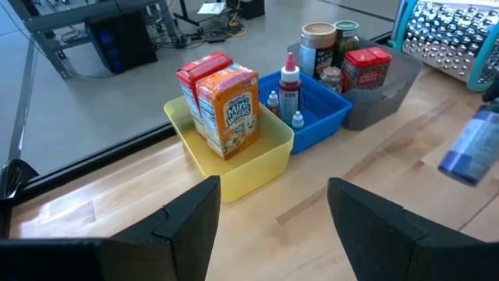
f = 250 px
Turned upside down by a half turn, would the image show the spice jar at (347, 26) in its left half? yes
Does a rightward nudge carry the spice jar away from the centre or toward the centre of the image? away from the centre
